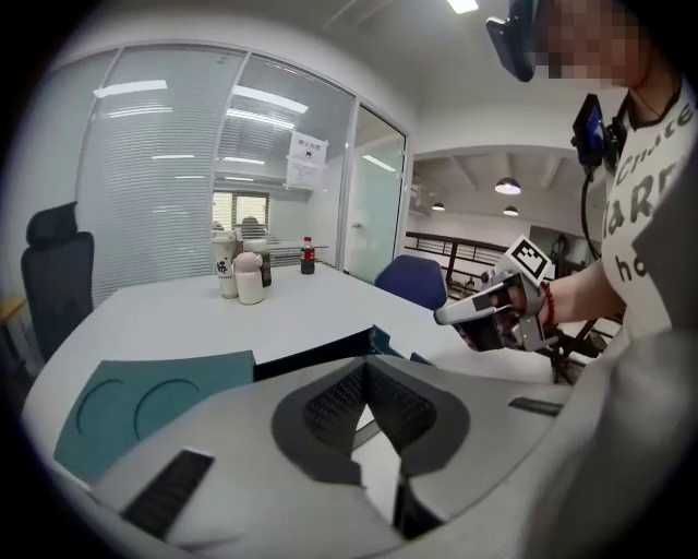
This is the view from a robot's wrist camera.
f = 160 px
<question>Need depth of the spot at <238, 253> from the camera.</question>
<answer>Depth: 383 millimeters.</answer>
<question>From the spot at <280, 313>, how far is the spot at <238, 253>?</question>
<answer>About 203 millimeters.</answer>
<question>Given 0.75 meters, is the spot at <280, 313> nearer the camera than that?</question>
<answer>yep</answer>
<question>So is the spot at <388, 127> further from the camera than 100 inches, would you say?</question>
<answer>nope</answer>
